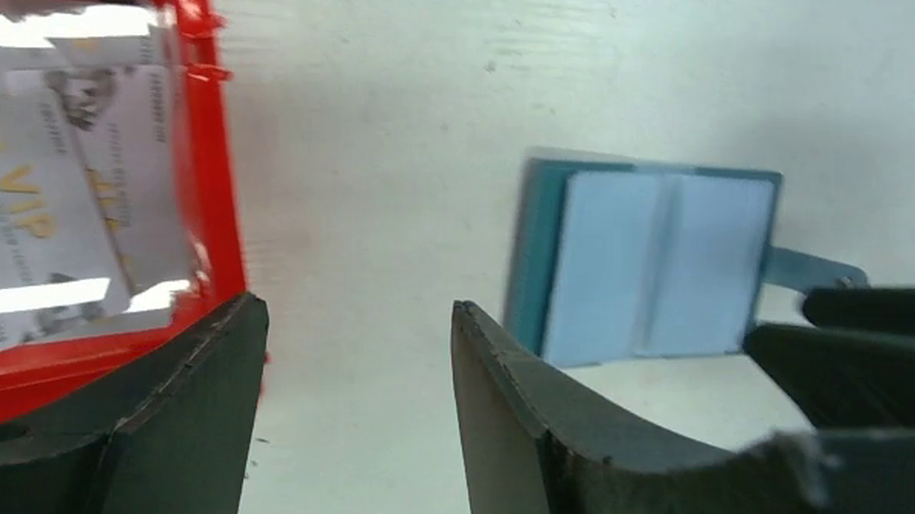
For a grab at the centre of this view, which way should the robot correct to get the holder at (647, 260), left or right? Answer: Right.
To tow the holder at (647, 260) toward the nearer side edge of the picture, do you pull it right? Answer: Yes.
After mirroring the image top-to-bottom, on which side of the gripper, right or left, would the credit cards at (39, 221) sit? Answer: Left.
